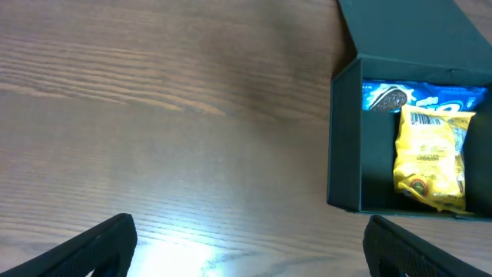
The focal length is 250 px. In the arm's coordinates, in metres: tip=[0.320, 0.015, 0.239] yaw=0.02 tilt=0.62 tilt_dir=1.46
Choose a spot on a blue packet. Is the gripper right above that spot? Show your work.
Blue packet: at (387, 95)
Spot straight below the gripper: (229, 192)
Offset right in the picture ≈ 0.202 m
Offset up in the picture ≈ 0.126 m
Picture right, in the arm's axes = (cos(yaw), sin(yaw)) = (cos(0.02), sin(0.02)) = (1.000, 0.020)
Picture up, in the arm's axes = (-sin(yaw), cos(yaw)) = (-0.020, 1.000)
Move = offset right × picture right + offset up × picture up = 0.202 × (1.000, 0.020) + 0.126 × (-0.020, 1.000) = (0.199, 0.130) m
Target = tip + move = (0.320, 0.015) + (0.199, 0.130) = (0.519, 0.145) m
Distance to move = √(0.199² + 0.130²) = 0.238 m
Lined up (within 0.02 m)? 0.238 ≥ 0.02, so no
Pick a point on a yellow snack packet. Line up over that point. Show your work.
Yellow snack packet: at (429, 165)
Spot straight below the gripper: (229, 192)
Offset right in the picture ≈ 0.264 m
Offset up in the picture ≈ 0.036 m
Picture right, in the arm's axes = (cos(yaw), sin(yaw)) = (cos(0.02), sin(0.02)) = (1.000, 0.020)
Picture up, in the arm's axes = (-sin(yaw), cos(yaw)) = (-0.020, 1.000)
Move = offset right × picture right + offset up × picture up = 0.264 × (1.000, 0.020) + 0.036 × (-0.020, 1.000) = (0.263, 0.041) m
Target = tip + move = (0.320, 0.015) + (0.263, 0.041) = (0.583, 0.056) m
Distance to move = √(0.263² + 0.041²) = 0.266 m
Lined up before the move (within 0.02 m)? 0.266 ≥ 0.02, so no
